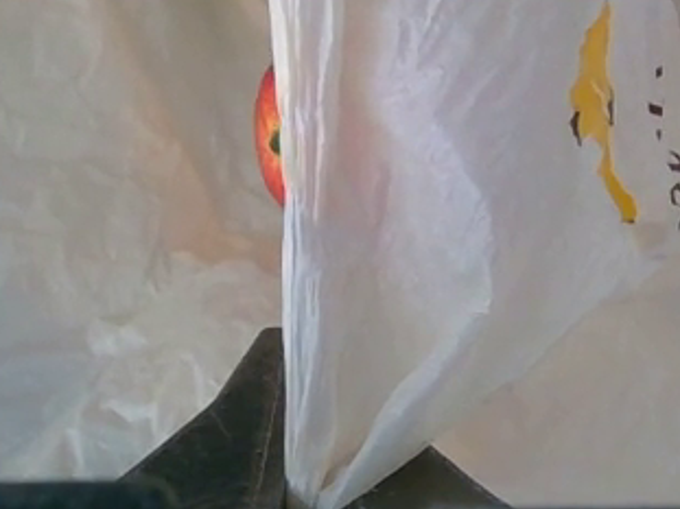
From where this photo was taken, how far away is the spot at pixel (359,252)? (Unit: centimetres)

~10.5 cm

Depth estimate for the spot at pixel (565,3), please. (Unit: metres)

~0.119 m

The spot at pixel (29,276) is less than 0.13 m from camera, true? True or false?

false

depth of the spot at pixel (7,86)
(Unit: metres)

~0.305 m

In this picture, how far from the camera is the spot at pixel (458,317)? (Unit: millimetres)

~106 mm

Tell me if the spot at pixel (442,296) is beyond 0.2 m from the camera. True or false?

false

